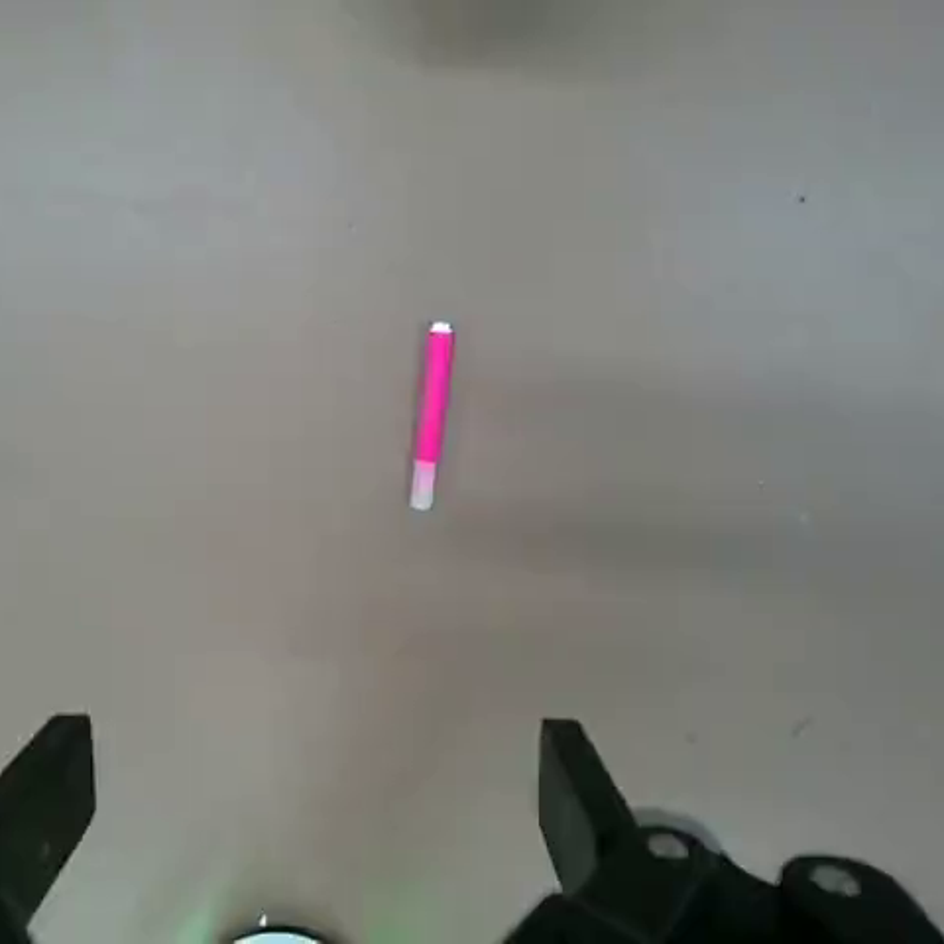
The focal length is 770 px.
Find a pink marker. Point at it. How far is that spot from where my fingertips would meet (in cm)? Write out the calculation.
Where the fingertips would meet: at (321, 730), depth ≈ 15.6 cm
Pink marker: at (435, 417), depth ≈ 53.6 cm
Ahead = object depth - fingertip depth = 53.6 - 15.6 = 38.0 cm
Right of the fingertips ≈ 6.0 cm
Down from the fingertips ≈ -9.6 cm
Straight-line distance = √(ahead² + right² + down²) = √(38.0² + 6.0² + (-9.6)²) = 39.7 cm
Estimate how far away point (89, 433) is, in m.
0.558
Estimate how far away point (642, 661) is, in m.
0.590
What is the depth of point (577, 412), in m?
0.541
